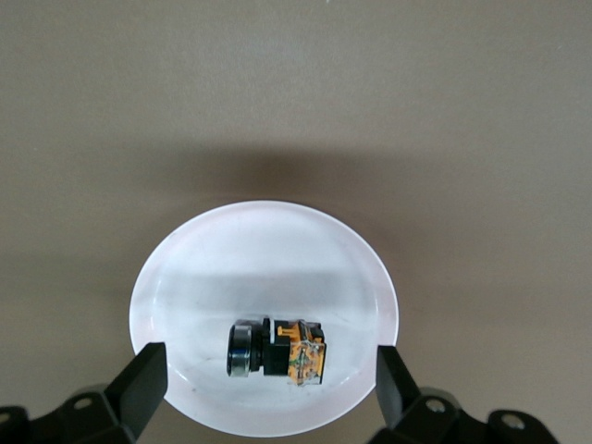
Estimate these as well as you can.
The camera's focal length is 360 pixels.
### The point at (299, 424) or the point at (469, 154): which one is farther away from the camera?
point at (299, 424)

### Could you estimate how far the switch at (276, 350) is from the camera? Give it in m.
0.239

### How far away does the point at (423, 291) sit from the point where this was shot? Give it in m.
0.263

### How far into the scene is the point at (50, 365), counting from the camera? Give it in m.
0.267

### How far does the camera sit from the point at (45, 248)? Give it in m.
0.243

